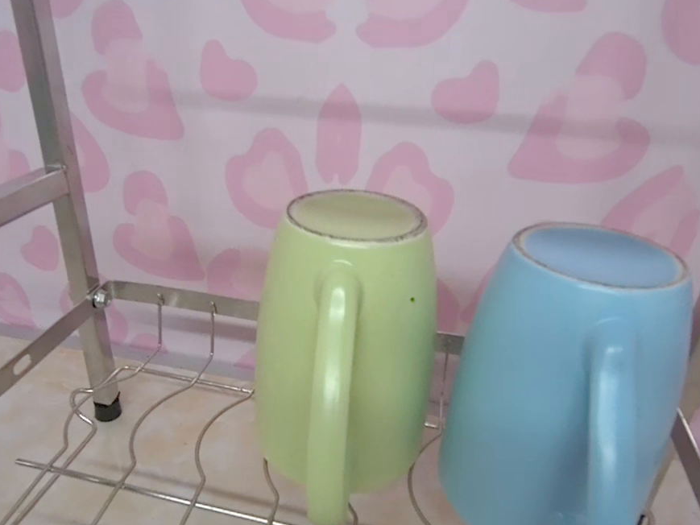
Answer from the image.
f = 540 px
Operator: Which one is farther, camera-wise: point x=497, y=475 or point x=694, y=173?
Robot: Point x=694, y=173.
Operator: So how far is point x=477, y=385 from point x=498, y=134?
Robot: About 0.169 m.
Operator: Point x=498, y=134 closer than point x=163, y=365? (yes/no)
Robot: Yes.
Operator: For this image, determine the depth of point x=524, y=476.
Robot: About 0.192 m.
